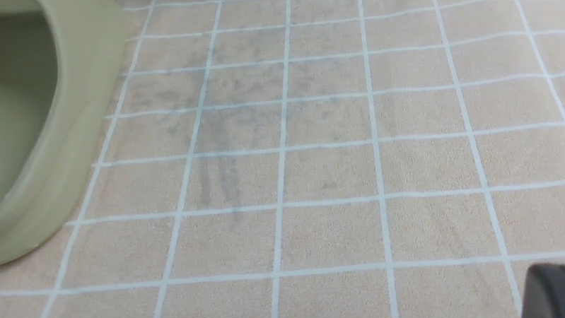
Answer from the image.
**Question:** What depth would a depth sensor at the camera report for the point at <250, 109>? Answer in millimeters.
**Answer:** About 355 millimetres

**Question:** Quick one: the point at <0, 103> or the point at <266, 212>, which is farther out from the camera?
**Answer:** The point at <0, 103>

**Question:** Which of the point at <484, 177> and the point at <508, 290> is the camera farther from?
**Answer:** The point at <484, 177>

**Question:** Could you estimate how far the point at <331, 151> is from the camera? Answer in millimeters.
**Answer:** About 322 millimetres

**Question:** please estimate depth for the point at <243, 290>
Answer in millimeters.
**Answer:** About 268 millimetres

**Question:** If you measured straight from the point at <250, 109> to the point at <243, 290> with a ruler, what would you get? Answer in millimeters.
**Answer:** About 120 millimetres

